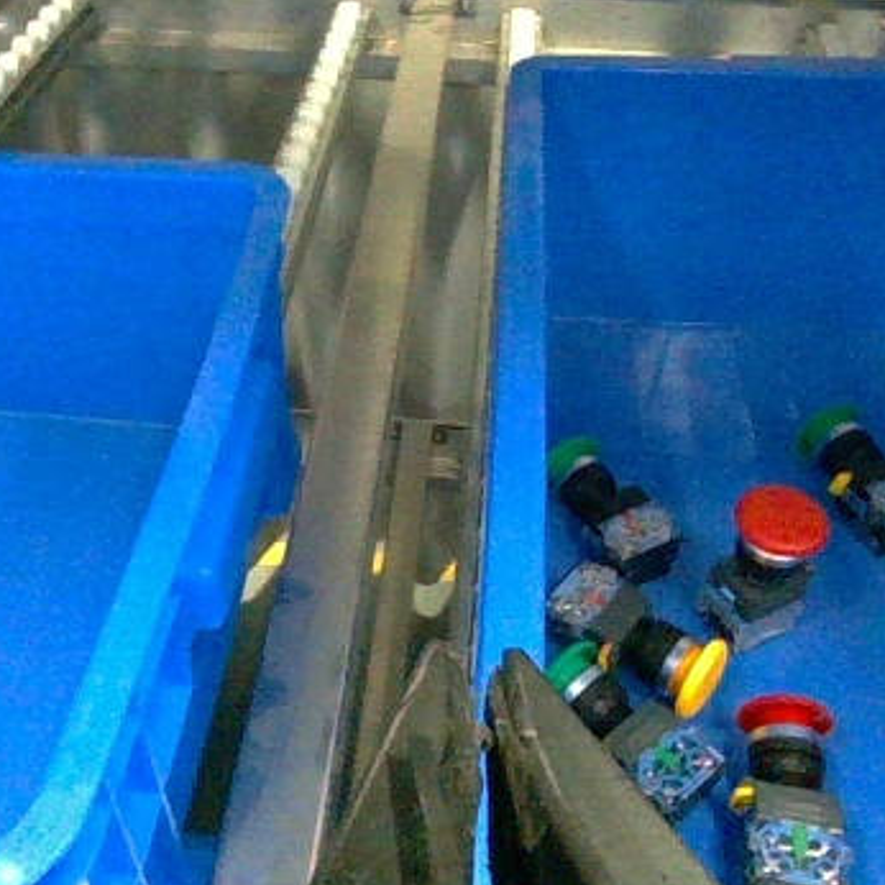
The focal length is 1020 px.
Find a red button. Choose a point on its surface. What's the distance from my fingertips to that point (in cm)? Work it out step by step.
Where the fingertips would meet: at (464, 672), depth: about 10.2 cm
Red button: at (781, 523), depth: about 46.1 cm
Ahead = object depth - fingertip depth = 46.1 - 10.2 = 35.9 cm
Right of the fingertips: about 17.5 cm
Down from the fingertips: about 0.8 cm
Distance = sqrt(ahead^2 + right^2 + down^2) = sqrt(35.9^2 + 17.5^2 + 0.8^2) = 39.9 cm
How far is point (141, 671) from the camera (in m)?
0.28
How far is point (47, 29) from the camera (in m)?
0.94
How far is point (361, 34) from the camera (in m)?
0.94
